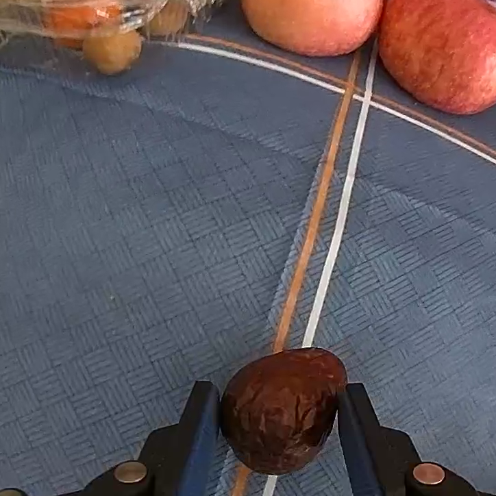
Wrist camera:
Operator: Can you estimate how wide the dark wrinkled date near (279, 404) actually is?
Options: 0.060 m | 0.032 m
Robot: 0.032 m
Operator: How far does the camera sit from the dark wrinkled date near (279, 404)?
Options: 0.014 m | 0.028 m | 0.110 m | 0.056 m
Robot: 0.110 m
